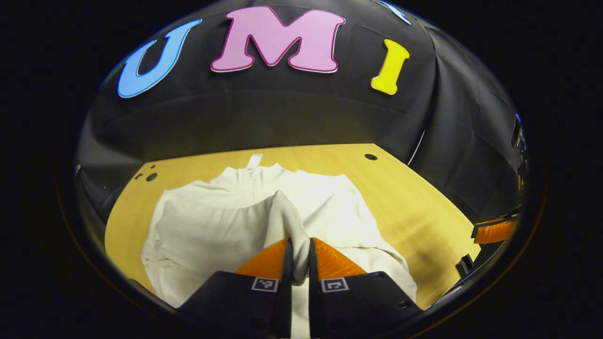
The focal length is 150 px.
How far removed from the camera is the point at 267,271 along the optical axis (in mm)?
76

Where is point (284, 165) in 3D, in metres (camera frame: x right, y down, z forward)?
(-0.050, -0.025, 0.439)

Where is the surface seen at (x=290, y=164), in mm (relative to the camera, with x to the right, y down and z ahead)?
(-33, -30, 449)

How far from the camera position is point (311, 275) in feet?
0.243

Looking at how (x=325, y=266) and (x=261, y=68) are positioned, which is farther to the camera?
(x=261, y=68)

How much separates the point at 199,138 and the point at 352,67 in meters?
0.593

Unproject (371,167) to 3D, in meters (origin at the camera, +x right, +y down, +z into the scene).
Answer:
(0.250, -0.023, 0.498)

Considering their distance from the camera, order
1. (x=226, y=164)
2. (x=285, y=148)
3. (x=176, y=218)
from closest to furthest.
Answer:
(x=176, y=218) → (x=226, y=164) → (x=285, y=148)

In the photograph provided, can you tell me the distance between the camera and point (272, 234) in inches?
5.35

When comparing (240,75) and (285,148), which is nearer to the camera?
(240,75)

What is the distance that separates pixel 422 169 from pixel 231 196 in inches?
35.01

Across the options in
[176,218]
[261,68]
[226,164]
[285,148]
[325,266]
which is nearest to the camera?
[325,266]

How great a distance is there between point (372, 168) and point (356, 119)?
22.5 cm

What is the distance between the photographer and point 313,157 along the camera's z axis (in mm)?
502

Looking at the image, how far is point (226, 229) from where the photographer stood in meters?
0.227

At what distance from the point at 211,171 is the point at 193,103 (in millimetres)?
249

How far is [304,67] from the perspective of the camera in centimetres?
34.3

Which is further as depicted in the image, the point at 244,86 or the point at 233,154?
the point at 233,154

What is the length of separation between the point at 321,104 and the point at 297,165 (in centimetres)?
24.7

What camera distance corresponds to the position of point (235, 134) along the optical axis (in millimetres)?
462

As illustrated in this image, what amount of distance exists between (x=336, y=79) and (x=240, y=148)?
0.432m

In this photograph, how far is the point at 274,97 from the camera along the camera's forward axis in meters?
0.393

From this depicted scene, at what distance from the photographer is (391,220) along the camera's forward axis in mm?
282
